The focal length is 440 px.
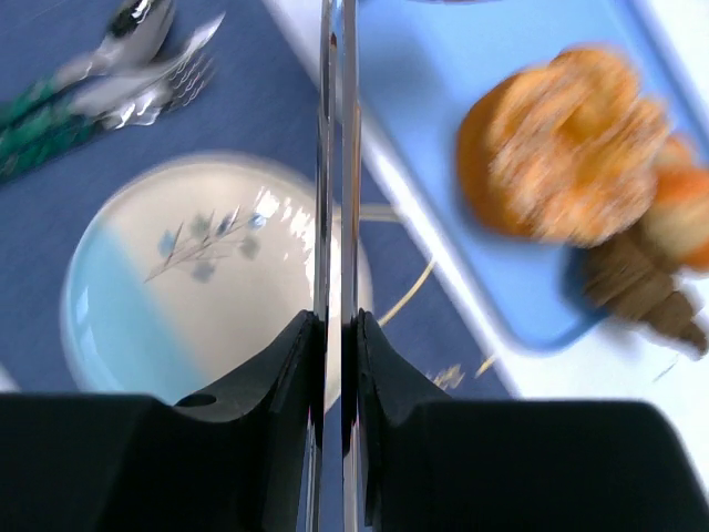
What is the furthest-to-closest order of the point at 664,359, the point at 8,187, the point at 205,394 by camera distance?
the point at 664,359, the point at 8,187, the point at 205,394

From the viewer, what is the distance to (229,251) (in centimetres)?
30.7

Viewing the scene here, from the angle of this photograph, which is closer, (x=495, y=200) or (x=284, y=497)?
(x=284, y=497)

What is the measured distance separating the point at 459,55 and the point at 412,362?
0.233 meters

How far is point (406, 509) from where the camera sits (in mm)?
45

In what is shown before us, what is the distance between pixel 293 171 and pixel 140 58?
128 mm

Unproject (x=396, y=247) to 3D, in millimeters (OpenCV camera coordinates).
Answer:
(30, -18, 320)

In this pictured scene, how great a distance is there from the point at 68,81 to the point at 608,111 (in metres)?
0.352

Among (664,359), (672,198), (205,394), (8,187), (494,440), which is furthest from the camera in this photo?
(664,359)

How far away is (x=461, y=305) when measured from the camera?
0.327 metres

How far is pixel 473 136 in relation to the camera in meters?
0.302

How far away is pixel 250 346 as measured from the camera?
0.310 meters

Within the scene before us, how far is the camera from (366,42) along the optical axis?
1.037 ft

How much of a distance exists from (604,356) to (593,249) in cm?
9.4

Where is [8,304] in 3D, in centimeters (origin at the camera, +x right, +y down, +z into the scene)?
(-24.1, 2.2, 29.9)

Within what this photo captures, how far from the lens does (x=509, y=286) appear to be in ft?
1.083

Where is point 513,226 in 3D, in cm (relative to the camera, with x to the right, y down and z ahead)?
(10.7, -3.1, 29.2)

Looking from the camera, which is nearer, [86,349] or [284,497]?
[284,497]

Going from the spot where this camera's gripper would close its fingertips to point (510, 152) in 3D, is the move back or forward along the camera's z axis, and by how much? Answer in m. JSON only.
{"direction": "forward", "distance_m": 0.113}

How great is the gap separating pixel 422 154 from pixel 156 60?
7.79 inches

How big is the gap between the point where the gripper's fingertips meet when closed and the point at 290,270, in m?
0.168

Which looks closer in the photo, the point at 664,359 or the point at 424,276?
the point at 424,276

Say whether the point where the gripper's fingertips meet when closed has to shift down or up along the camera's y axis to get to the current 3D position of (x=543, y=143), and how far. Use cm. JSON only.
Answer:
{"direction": "up", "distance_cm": 9.1}

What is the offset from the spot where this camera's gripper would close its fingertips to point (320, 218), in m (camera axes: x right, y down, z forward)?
(-0.018, -0.055, 0.162)

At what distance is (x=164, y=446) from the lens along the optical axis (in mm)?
37

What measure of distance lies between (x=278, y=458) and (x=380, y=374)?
27mm

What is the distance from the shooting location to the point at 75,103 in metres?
0.293
